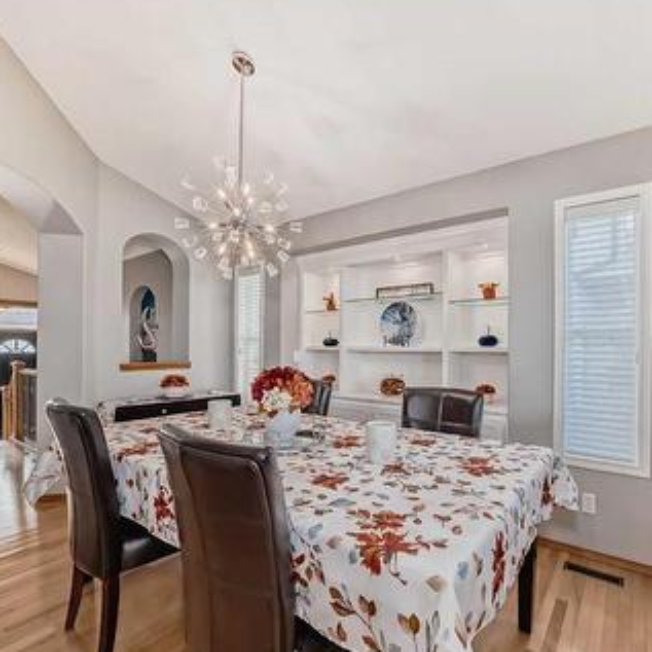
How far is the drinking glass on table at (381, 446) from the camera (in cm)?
160.7
